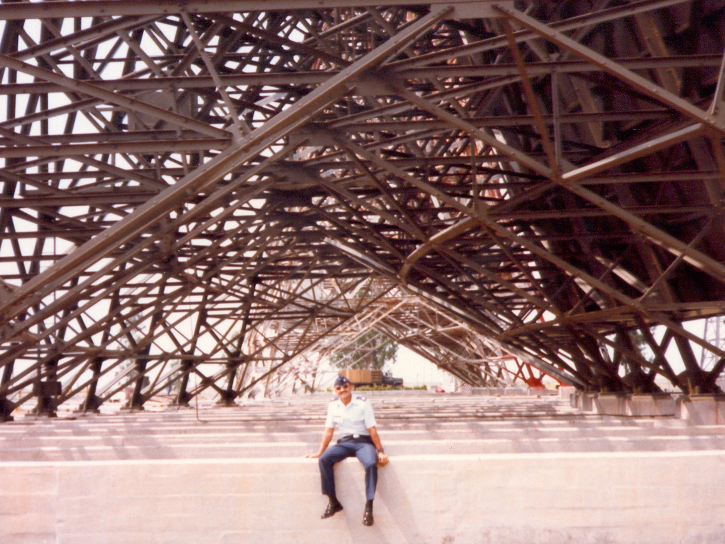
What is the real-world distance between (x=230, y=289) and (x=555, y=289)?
1036 centimetres

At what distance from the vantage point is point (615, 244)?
21.8 m

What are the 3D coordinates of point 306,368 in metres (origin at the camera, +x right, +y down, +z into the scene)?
(-4.28, 7.39, 71.37)

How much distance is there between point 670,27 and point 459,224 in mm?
6143

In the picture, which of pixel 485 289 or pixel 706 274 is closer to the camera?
pixel 706 274

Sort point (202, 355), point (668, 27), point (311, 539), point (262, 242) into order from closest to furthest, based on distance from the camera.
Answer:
point (311, 539) < point (668, 27) < point (262, 242) < point (202, 355)

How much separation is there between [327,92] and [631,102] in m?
8.10

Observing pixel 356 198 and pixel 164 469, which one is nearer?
pixel 164 469

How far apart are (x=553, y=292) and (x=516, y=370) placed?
146 ft

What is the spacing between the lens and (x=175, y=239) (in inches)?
873

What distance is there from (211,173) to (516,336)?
1976cm

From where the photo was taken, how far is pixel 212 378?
34.7 meters

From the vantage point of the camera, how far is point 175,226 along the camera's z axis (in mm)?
17931

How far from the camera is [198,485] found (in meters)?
9.03

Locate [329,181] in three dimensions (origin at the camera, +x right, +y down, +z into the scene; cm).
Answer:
(-73, -200, 2046)

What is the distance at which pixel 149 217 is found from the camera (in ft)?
40.0

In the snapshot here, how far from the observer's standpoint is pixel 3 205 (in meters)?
16.6

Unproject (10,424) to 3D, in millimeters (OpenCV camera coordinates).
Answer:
(-8510, 3670, 22596)

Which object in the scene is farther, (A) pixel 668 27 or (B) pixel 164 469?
(A) pixel 668 27

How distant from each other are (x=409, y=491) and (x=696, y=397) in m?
12.9

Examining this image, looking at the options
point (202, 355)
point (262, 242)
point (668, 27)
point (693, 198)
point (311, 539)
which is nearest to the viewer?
point (311, 539)

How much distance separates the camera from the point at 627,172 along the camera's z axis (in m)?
20.0

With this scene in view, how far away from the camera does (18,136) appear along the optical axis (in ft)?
47.4
